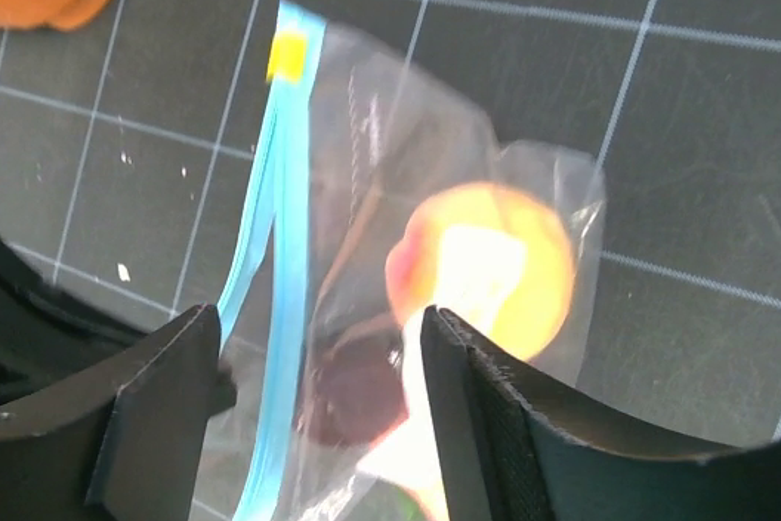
**Question:** State whether the bag at (401, 148) appears left or right of the gripper. Return JSON.
**Answer:** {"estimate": "right"}

**Question:** Quick one: depth of the bag at (401, 148)? Give it in millimeters. Return JSON.
**Answer:** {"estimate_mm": 310}

